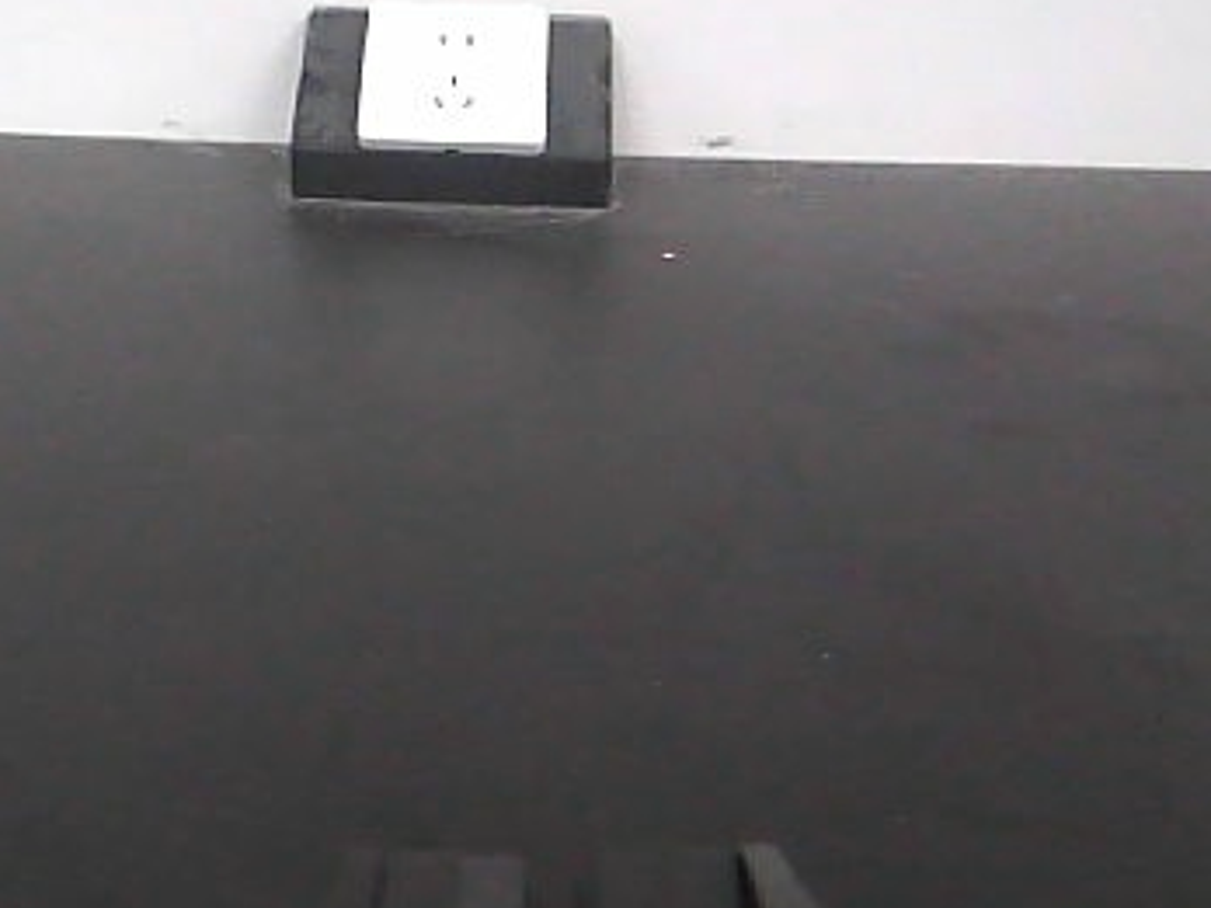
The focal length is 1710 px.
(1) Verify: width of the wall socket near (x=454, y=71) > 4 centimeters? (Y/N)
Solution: Y
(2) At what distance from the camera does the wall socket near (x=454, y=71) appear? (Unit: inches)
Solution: 31.3
